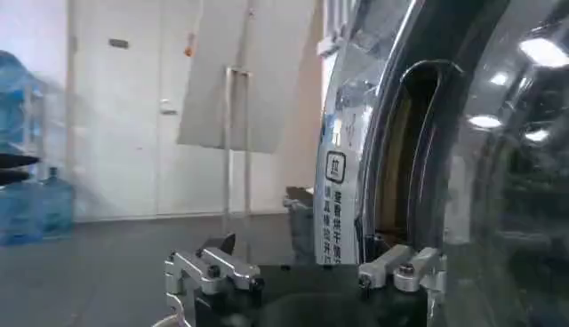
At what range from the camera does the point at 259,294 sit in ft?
0.412

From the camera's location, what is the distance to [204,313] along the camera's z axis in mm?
117

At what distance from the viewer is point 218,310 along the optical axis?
0.374 feet

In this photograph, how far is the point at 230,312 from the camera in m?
0.113

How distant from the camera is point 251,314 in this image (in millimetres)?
112
